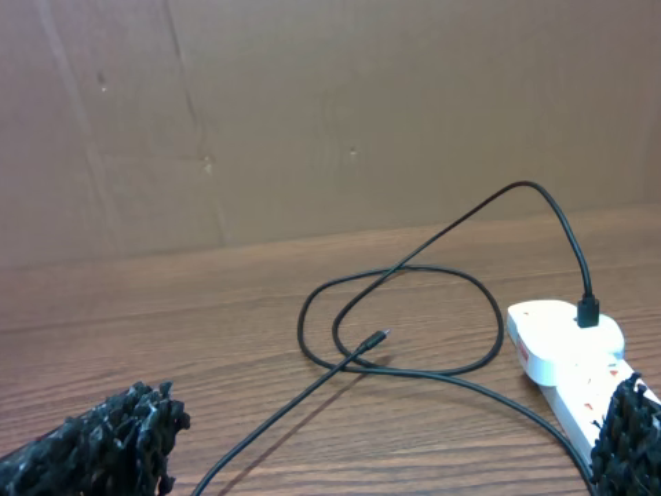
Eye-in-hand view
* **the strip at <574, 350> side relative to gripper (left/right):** Right
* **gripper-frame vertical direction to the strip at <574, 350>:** Down
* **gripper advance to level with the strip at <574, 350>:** 0.170 metres
